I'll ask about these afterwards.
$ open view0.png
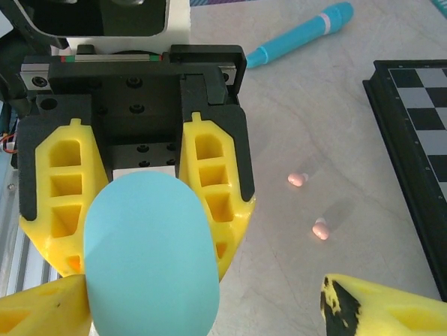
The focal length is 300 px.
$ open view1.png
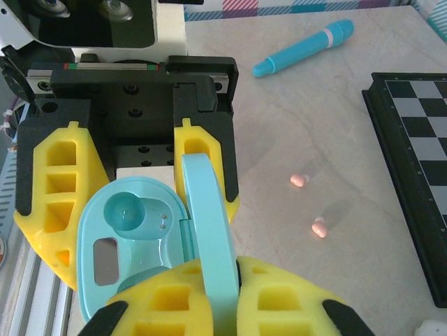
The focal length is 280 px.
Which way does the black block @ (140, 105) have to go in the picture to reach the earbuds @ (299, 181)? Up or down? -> down
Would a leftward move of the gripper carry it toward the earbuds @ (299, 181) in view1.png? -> nope
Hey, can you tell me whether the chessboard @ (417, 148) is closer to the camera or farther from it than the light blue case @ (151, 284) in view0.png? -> farther
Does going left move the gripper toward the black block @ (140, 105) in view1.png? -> yep
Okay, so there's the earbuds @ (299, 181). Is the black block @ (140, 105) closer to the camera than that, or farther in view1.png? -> closer
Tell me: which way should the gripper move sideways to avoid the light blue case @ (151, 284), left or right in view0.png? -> right
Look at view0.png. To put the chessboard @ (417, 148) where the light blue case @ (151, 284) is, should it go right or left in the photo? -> left
